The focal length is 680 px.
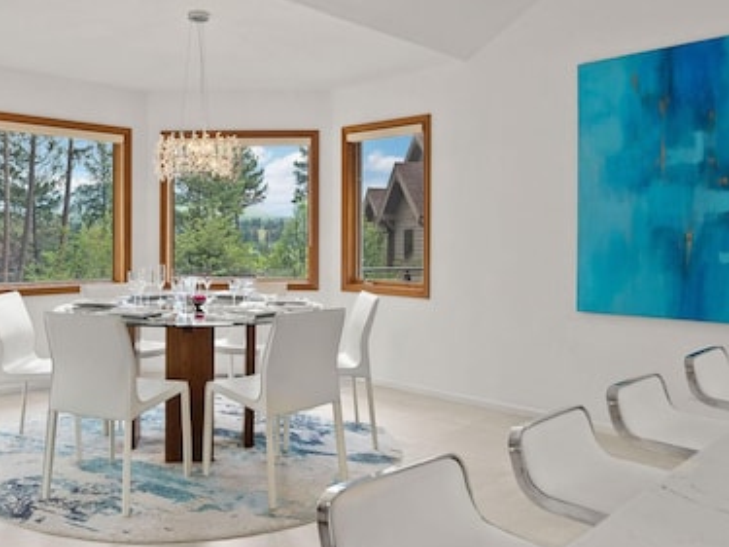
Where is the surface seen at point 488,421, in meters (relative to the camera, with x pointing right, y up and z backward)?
(0.75, -0.92, -4.46)

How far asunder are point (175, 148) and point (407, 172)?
1.99 metres

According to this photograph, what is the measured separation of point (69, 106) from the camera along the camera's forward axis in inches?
200

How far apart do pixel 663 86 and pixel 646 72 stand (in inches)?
5.0

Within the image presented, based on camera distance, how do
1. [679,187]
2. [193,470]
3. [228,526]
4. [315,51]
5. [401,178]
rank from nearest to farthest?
[228,526], [193,470], [679,187], [315,51], [401,178]

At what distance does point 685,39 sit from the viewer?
12.8 feet

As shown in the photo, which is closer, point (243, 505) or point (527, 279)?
point (243, 505)

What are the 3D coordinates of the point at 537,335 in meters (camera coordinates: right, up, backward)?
(1.07, -0.39, -4.53)

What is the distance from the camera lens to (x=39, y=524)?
2608mm

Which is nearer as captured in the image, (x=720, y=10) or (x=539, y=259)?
(x=720, y=10)

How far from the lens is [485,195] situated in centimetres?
478

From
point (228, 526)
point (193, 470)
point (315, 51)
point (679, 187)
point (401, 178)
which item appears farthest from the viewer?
point (401, 178)

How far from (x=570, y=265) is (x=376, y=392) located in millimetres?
1705

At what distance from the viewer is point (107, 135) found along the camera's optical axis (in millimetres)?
5335

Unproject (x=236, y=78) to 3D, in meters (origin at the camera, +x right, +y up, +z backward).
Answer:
(-1.03, 1.55, -5.28)

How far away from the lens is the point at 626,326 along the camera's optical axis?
4167 millimetres

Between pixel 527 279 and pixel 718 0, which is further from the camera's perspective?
pixel 527 279

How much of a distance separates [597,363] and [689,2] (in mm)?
2043

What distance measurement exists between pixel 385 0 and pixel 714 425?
2.79 metres

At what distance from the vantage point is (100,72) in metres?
4.94

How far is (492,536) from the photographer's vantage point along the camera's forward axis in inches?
47.2

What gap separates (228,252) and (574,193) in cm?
288

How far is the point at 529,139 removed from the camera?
4536 mm
